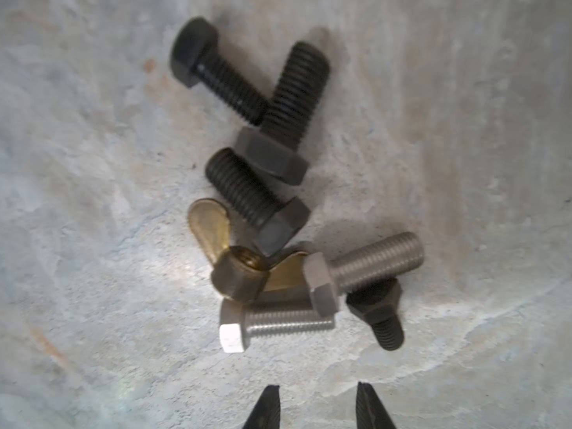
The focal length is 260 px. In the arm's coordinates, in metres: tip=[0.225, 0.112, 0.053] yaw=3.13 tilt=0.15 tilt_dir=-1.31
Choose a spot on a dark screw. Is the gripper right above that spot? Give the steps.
Dark screw: pixel (196, 62)
Going straight down, the gripper lands at: (318, 325)
Error right in the picture: about -0.038 m
Error up in the picture: about 0.105 m
Picture right, in the arm's axes = (cos(yaw), sin(yaw)) = (cos(3.13), sin(3.13)) = (-1.000, 0.012)
Picture up, in the arm's axes = (-sin(yaw), cos(yaw)) = (-0.012, -1.000)
Move = error right * picture right + error up * picture up = -0.038 * (-1.000, 0.012) + 0.105 * (-0.012, -1.000) = (0.037, -0.105) m
Goal = tip + move = (0.225, 0.112) + (0.037, -0.105) = (0.262, 0.007) m
Length of the move = sqrt(0.037^2 + (-0.105)^2) = 0.111 m
Lined up (within 0.02 m)? 0.111 >= 0.02, so no
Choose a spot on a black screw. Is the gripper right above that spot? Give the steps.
Black screw: pixel (266, 147)
Going straight down, the gripper lands at: (318, 325)
Error right in the picture: about -0.016 m
Error up in the picture: about 0.080 m
Picture right, in the arm's axes = (cos(yaw), sin(yaw)) = (cos(3.13), sin(3.13)) = (-1.000, 0.012)
Picture up, in the arm's axes = (-sin(yaw), cos(yaw)) = (-0.012, -1.000)
Move = error right * picture right + error up * picture up = -0.016 * (-1.000, 0.012) + 0.080 * (-0.012, -1.000) = (0.015, -0.080) m
Goal = tip + move = (0.225, 0.112) + (0.015, -0.080) = (0.240, 0.032) m
Length of the move = sqrt(0.015^2 + (-0.080)^2) = 0.081 m
Lined up (within 0.02 m)? 0.081 >= 0.02, so no
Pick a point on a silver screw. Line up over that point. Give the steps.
Silver screw: pixel (392, 256)
Going straight down, the gripper lands at: (318, 325)
Error right in the picture: about 0.032 m
Error up in the picture: about 0.040 m
Picture right, in the arm's axes = (cos(yaw), sin(yaw)) = (cos(3.13), sin(3.13)) = (-1.000, 0.012)
Picture up, in the arm's axes = (-sin(yaw), cos(yaw)) = (-0.012, -1.000)
Move = error right * picture right + error up * picture up = 0.032 * (-1.000, 0.012) + 0.040 * (-0.012, -1.000) = (-0.032, -0.040) m
Goal = tip + move = (0.225, 0.112) + (-0.032, -0.040) = (0.193, 0.072) m
Length of the move = sqrt((-0.032)^2 + (-0.040)^2) = 0.051 m
Lined up before moving (within 0.02 m)? 0.051 >= 0.02, so no
